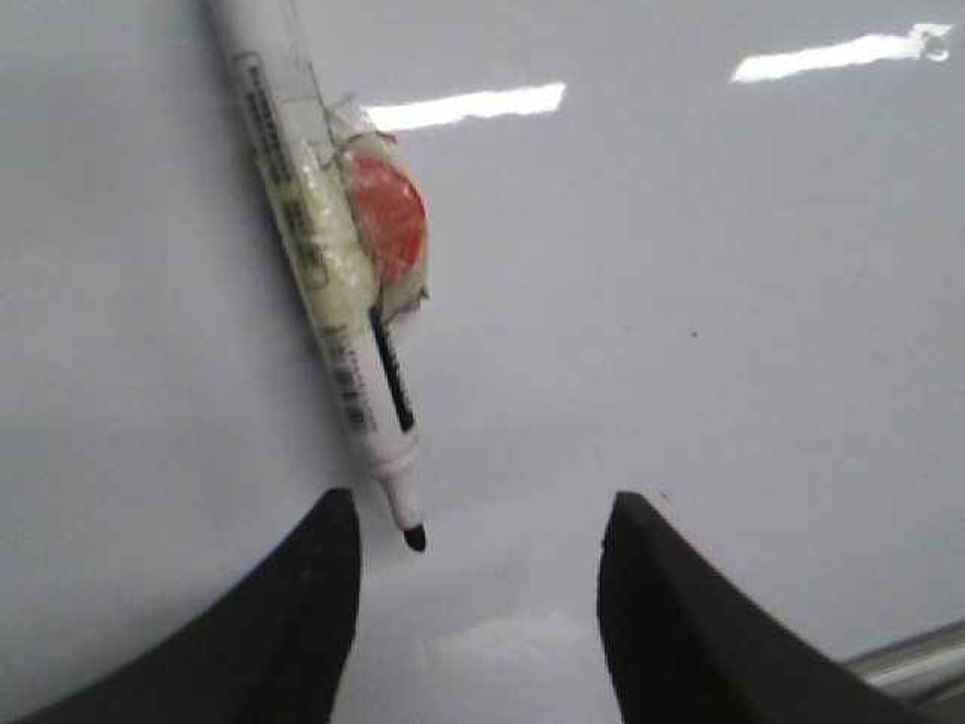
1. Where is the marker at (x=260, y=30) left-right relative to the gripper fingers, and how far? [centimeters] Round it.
left: 4 cm
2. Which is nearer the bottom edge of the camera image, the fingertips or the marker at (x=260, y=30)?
the fingertips
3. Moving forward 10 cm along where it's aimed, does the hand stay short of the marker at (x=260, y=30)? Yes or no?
no
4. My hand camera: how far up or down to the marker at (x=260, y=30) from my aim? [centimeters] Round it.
up: 8 cm
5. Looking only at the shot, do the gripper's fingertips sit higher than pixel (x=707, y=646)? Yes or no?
yes
